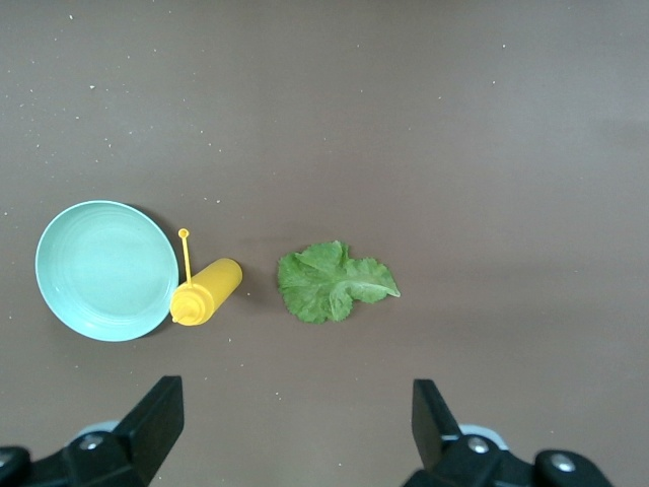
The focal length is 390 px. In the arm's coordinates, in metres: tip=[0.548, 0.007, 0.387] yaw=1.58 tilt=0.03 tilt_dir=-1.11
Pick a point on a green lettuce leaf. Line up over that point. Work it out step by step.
Green lettuce leaf: pixel (320, 281)
Going straight down, the gripper lands at: (324, 254)
Error right in the image ≈ -0.005 m
Error up in the image ≈ -0.040 m
Image right, in the arm's axes = (cos(yaw), sin(yaw)) = (cos(1.58), sin(1.58)) = (-0.009, 1.000)
Image up, in the arm's axes = (-sin(yaw), cos(yaw)) = (-1.000, -0.009)
Move = error right · image right + error up · image up = -0.005 · (-0.009, 1.000) + (-0.040) · (-1.000, -0.009) = (0.040, -0.005) m
Goal = tip + move = (0.548, 0.007) + (0.040, -0.005) = (0.588, 0.002) m
Distance to move = √(0.040² + (-0.005)²) = 0.040 m
Lined up before the move (within 0.02 m)? 0.040 ≥ 0.02, so no
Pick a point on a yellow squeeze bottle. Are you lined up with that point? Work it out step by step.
Yellow squeeze bottle: pixel (199, 296)
Going straight down, the gripper lands at: (324, 254)
Error right in the image ≈ -0.127 m
Error up in the image ≈ -0.024 m
Image right, in the arm's axes = (cos(yaw), sin(yaw)) = (cos(1.58), sin(1.58)) = (-0.009, 1.000)
Image up, in the arm's axes = (-sin(yaw), cos(yaw)) = (-1.000, -0.009)
Move = error right · image right + error up · image up = -0.127 · (-0.009, 1.000) + (-0.024) · (-1.000, -0.009) = (0.025, -0.127) m
Goal = tip + move = (0.548, 0.007) + (0.025, -0.127) = (0.573, -0.120) m
Distance to move = √(0.025² + (-0.127)²) = 0.129 m
Lined up (within 0.02 m)? 0.129 ≥ 0.02, so no
